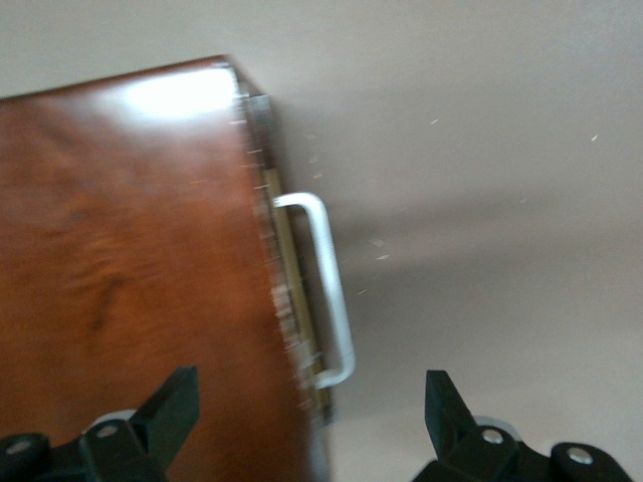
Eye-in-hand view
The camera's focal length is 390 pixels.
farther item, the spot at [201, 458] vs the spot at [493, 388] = spot at [493, 388]
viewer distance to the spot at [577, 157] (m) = 0.45
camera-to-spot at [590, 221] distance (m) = 0.47
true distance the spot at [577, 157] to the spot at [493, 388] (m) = 0.31
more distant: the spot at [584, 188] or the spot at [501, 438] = spot at [584, 188]
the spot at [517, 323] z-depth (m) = 0.50
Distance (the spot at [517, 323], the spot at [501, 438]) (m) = 0.45
